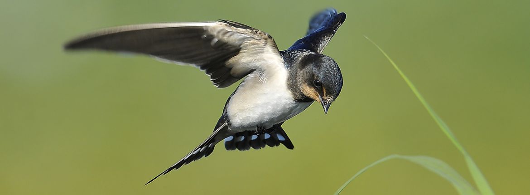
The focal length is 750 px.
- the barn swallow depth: 0.421 m
